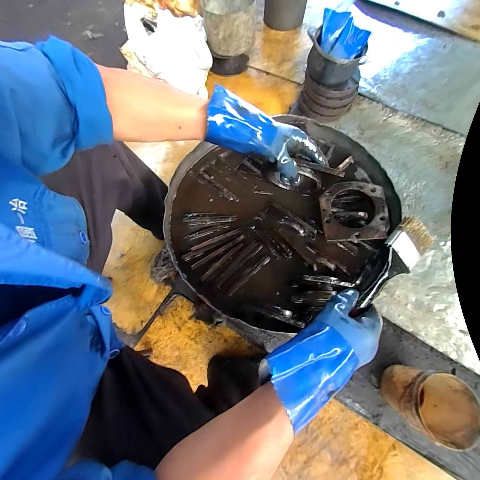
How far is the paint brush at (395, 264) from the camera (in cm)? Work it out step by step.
Edge pixels: (422, 223), (351, 316)
True size parallel to the image plane: about 18.4 cm
Size in pixels = sqrt((422 - 351)^2 + (316 - 223)^2) = 117 px
Focal length: about 210 px
Distance from the camera = focal length * true size / size in pixels = 210 * 18.4 / 117 = 33.0 cm
